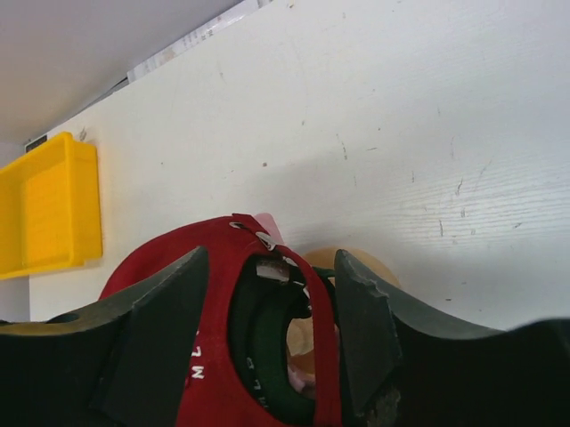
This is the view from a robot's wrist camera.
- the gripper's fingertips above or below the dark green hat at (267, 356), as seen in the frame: above
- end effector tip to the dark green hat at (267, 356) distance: 61 mm
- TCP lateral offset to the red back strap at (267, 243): 4 mm to the left
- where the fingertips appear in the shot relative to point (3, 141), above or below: below
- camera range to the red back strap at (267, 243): 207 mm
